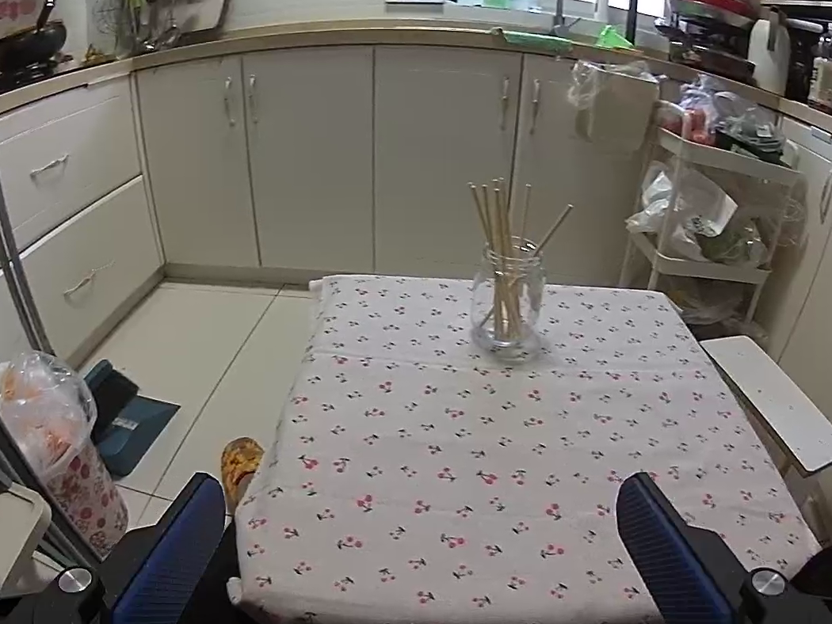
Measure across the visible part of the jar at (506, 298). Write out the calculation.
Real size ~ 8.9 cm
Opposite edges: (471, 296), (542, 301)
Size in pixels = sqrt((542 - 471)**2 + (301 - 296)**2) = 71 px
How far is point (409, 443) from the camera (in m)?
0.460
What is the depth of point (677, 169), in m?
0.942
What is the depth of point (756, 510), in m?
0.373
